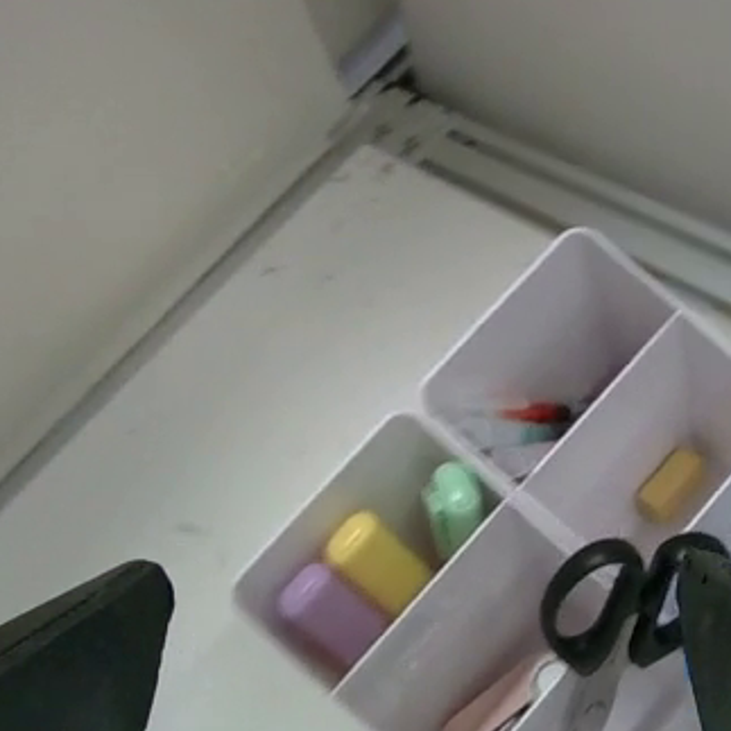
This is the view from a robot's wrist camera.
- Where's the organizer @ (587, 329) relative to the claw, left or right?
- Right, judging by the image.
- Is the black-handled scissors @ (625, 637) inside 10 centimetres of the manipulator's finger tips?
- no
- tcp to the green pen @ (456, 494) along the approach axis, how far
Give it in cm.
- 11.7 centimetres more.
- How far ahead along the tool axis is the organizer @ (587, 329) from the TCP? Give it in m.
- 0.205 metres from the fingertips.
